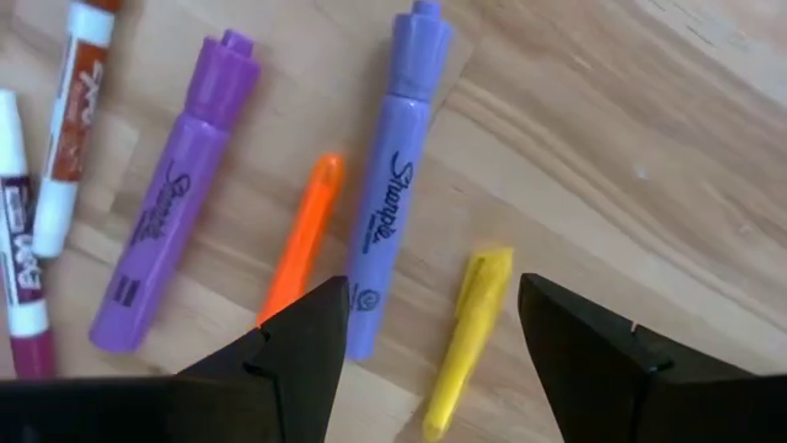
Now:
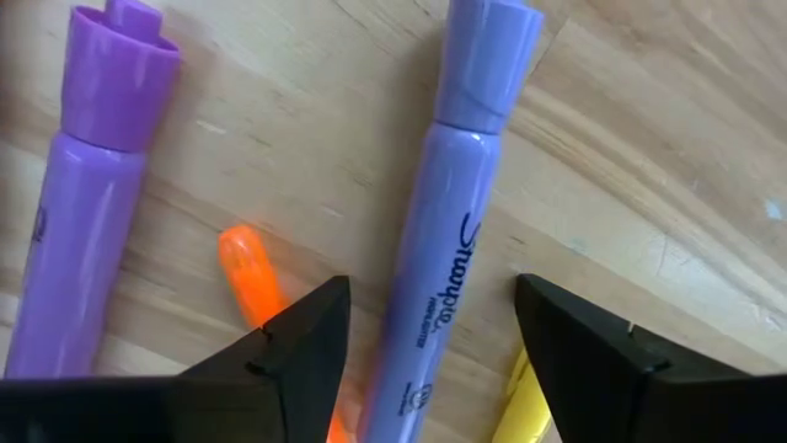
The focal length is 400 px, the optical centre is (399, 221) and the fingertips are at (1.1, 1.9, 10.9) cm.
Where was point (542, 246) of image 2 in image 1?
[476, 194]
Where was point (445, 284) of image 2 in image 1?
[381, 204]
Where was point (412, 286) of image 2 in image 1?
[364, 212]
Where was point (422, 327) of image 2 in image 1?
[365, 238]
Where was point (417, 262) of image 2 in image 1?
[368, 194]
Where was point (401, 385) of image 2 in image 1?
[352, 286]
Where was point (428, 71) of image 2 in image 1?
[383, 64]
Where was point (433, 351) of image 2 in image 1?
[378, 262]
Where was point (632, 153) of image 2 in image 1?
[534, 125]
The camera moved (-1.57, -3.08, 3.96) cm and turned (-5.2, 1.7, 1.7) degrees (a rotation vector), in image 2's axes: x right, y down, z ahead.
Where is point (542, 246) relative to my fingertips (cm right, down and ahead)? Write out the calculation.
Same point in image 1: (476, 194)
Lens distortion: small
Corrected for the turn = (476, 194) rotated by (5.2, -1.7, -1.7) degrees = (463, 155)
Shift in y = 155 - 246 = -91 px
Pixels from centre = 155 - 221 = -66 px
Depth = (focal length × move down - pixels from centre × move ahead) / shift = (400 × (-3.08) - (-66) × 3.96) / (-91) = (-1232 - (-261.36)) / (-91) = -970.64 / (-91) = 10.7 cm
Right of the camera = (x - centre x) × depth / focal length = (542 - 399) × 10.7 / 400 = 3.8 cm
Down from the camera = (y - centre y) × depth / focal length = (246 - 221) × 10.7 / 400 = 0.7 cm
From the fingertips = (right, down, depth) - fingertips = (3.8, 0.7, 10.7) - (1.1, 1.9, 10.9) = (2.7, -1.2, -0.2) cm
Between the fingers? maybe
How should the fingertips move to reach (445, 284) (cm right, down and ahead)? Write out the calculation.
Same point in image 1: (381, 204)
Lens distortion: small
Corrected for the turn = (381, 204) rotated by (5.2, -1.7, -1.7) degrees = (368, 168)
Shift in y = 168 - 284 = -116 px
Pixels from centre = 168 - 221 = -53 px
Depth = (focal length × move down - pixels from centre × move ahead) / shift = (400 × (-3.08) - (-53) × 3.96) / (-116) = (-1232 - (-209.88)) / (-116) = -1022.12 / (-116) = 8.8 cm
Right of the camera = (x - centre x) × depth / focal length = (445 - 399) × 8.8 / 400 = 1.0 cm
Down from the camera = (y - centre y) × depth / focal length = (284 - 221) × 8.8 / 400 = 1.4 cm
From the fingertips = (right, down, depth) - fingertips = (1.0, 1.4, 8.8) - (1.1, 1.9, 10.9) = (-0.1, -0.5, -2.1) cm
Between the fingers? maybe
